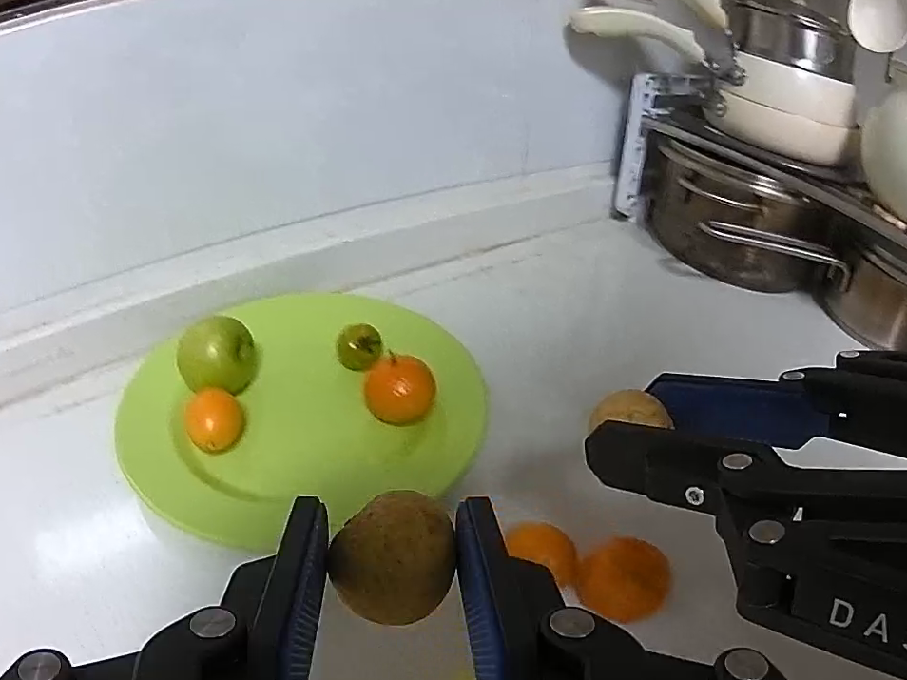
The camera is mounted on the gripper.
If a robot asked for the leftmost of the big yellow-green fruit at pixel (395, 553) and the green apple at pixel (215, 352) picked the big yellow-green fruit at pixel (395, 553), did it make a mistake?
yes
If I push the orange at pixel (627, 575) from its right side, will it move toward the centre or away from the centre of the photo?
toward the centre
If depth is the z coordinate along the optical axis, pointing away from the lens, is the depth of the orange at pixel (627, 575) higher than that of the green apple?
no
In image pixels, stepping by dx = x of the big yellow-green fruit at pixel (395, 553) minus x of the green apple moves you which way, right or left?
right
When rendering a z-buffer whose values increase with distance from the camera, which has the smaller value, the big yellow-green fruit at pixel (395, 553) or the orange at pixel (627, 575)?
the big yellow-green fruit
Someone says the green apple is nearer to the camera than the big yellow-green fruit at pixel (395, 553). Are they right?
no
